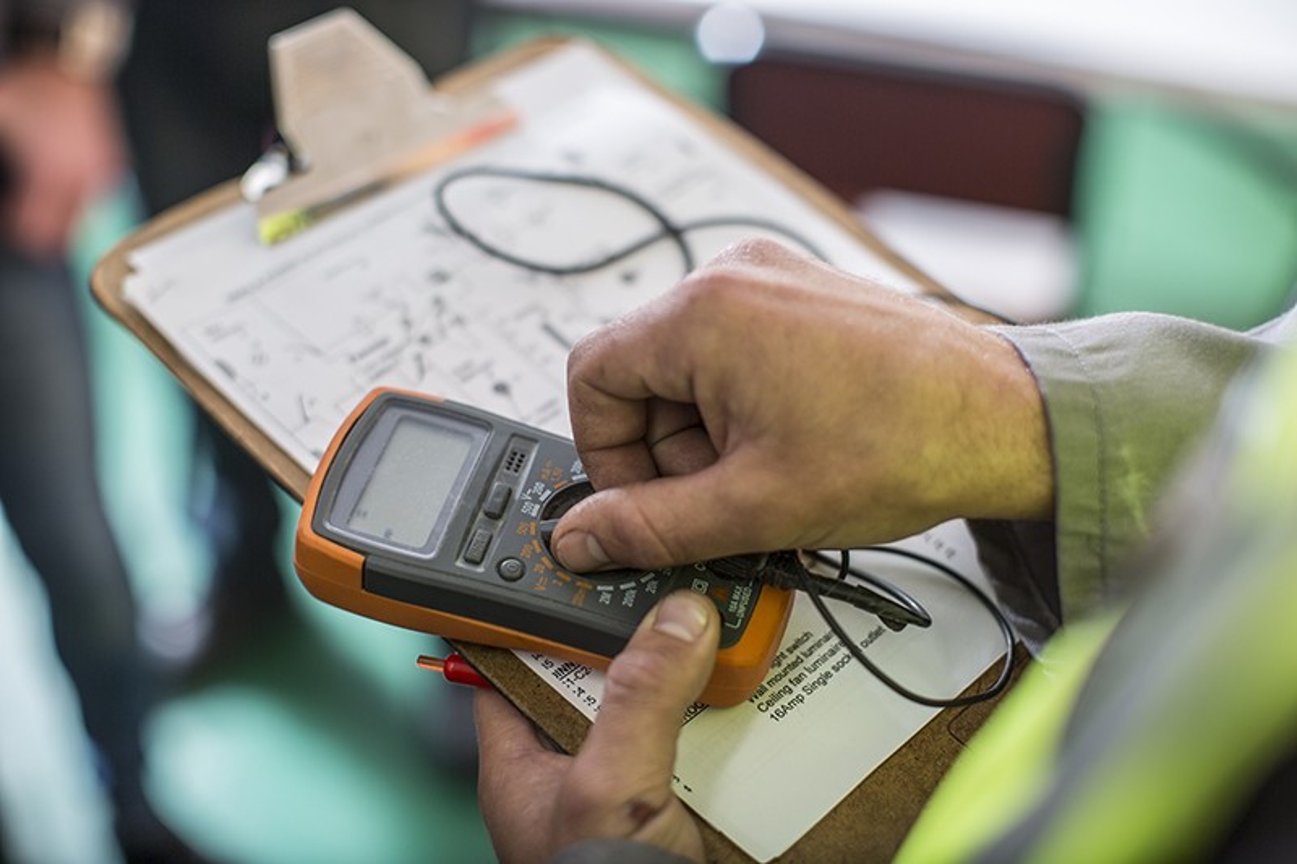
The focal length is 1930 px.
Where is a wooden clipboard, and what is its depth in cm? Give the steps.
Position in the image: (532, 694)
Endpoints: (234, 182), (921, 798)
Size in the image = sqrt((921 - 234)^2 + (798 - 182)^2) = 923 px
Physical size ≈ 27.6 cm
Distance from the camera = focal length * physical size / size in the image = 1930 * 27.6 / 923 = 57.7 cm
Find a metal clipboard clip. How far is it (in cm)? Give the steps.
Position in the image: (354, 122)
Endpoints: (243, 174), (493, 96)
Size in the image = sqrt((493 - 243)^2 + (174 - 96)^2) = 262 px
Physical size ≈ 9.7 cm
Distance from the camera = focal length * physical size / size in the image = 1930 * 9.7 / 262 = 71.5 cm
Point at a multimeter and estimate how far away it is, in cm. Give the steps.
Position in the image: (488, 545)
Endpoints: (313, 477), (770, 652)
Size in the image = sqrt((770 - 313)^2 + (652 - 477)^2) = 489 px
Physical size ≈ 14.9 cm
Distance from the camera = focal length * physical size / size in the image = 1930 * 14.9 / 489 = 58.8 cm
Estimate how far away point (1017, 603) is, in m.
0.594
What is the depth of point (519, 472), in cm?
60.4
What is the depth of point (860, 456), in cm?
54.4
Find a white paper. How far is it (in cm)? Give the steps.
Position in the image: (516, 359)
Endpoints: (367, 203), (905, 735)
Size in the image = sqrt((905 - 367)^2 + (735 - 203)^2) = 757 px
Physical size ≈ 26.5 cm
Distance from the camera = focal length * physical size / size in the image = 1930 * 26.5 / 757 = 67.6 cm
